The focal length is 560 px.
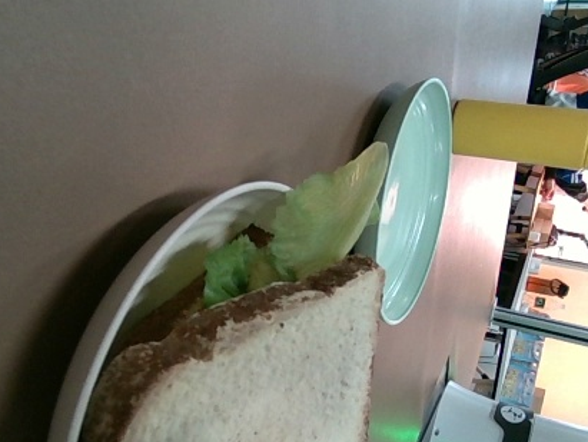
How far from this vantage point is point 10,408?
6.58 inches

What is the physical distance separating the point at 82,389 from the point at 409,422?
0.653 metres

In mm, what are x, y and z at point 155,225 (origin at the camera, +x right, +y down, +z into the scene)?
(-53, 2, 214)

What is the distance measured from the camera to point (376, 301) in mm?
243

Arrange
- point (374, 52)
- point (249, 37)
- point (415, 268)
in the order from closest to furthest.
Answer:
point (249, 37) < point (374, 52) < point (415, 268)

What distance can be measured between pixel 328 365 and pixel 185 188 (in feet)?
0.305

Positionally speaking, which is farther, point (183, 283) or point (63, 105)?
point (183, 283)

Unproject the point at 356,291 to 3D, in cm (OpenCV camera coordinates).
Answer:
(2.6, 2.9, 22.9)

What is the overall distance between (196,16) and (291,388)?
146mm

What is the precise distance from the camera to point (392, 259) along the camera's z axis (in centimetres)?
48.7

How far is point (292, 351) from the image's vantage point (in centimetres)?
20.4

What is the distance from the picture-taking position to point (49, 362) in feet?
0.583

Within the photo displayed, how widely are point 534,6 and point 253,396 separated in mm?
1127

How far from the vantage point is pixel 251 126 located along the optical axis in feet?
0.862

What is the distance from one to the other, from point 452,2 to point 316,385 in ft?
1.467

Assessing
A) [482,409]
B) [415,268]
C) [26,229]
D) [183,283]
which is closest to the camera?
[26,229]

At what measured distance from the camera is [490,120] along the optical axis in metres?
0.622

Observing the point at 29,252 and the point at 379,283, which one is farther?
the point at 379,283

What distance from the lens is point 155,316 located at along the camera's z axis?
20.9 cm

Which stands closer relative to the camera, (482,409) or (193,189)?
(193,189)

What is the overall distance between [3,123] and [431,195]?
43.3 centimetres

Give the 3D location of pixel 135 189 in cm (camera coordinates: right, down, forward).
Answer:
(-5.7, -1.1, 20.2)

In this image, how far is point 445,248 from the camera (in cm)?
72.5
